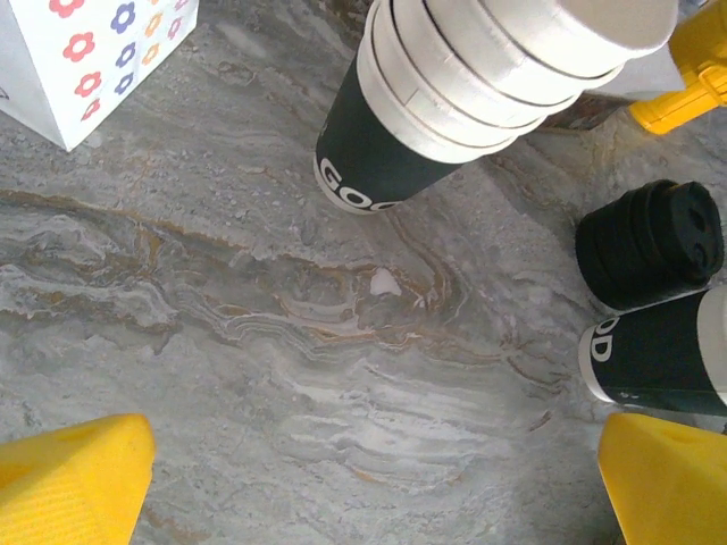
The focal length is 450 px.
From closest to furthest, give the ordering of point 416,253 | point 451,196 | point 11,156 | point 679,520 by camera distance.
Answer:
point 679,520 < point 11,156 < point 416,253 < point 451,196

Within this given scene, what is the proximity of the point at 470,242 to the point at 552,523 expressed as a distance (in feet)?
0.645

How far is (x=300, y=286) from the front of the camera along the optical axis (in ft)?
0.846

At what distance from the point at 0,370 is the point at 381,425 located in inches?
7.27

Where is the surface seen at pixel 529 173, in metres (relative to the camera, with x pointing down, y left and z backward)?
(-0.083, -0.134, -0.370)

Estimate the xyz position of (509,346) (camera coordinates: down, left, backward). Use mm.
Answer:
(52, -99, -314)

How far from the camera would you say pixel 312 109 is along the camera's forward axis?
293mm

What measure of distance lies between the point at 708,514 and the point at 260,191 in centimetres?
24.2

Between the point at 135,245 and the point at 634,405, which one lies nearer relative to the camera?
the point at 135,245

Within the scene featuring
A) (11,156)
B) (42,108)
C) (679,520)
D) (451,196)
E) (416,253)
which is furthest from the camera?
(451,196)

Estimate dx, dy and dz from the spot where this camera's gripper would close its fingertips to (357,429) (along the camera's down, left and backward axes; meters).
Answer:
(0.053, 0.008, -0.158)

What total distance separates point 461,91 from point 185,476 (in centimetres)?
20.7

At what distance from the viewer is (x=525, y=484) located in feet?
0.953

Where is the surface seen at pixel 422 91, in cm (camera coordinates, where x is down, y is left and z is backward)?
(-6.9, -2.0, -16.9)

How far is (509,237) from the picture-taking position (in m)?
0.341

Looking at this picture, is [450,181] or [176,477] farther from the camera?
[450,181]

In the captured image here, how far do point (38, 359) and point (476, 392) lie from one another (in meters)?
0.241

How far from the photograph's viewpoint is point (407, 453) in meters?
0.260

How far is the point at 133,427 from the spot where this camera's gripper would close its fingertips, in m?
0.049

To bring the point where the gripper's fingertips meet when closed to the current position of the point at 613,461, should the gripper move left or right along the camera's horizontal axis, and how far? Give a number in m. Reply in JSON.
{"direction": "right", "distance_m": 0.048}

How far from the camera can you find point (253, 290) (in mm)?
246

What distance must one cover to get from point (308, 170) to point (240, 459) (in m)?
0.170

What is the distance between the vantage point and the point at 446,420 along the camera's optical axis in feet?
0.910

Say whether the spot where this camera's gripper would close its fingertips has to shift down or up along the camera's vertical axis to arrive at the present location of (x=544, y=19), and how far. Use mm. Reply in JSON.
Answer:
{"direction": "up", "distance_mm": 108}

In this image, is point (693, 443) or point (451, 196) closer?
point (693, 443)

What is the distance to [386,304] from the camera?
0.280 m

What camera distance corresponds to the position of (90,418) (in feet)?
0.651
